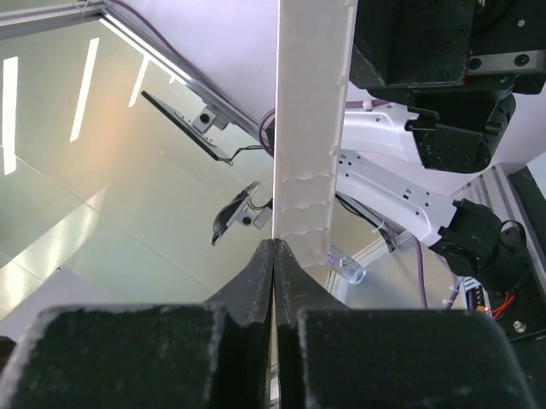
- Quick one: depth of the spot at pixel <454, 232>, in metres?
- Approx. 0.442 metres.
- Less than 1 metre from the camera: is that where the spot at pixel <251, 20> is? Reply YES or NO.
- YES.
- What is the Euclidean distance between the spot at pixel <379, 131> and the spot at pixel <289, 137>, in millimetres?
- Approx. 242 millimetres.
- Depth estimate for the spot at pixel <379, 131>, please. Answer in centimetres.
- Approx. 35.0 centimetres.
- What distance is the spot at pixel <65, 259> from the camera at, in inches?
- Approx. 72.7 inches.
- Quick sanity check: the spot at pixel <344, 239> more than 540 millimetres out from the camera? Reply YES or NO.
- YES.
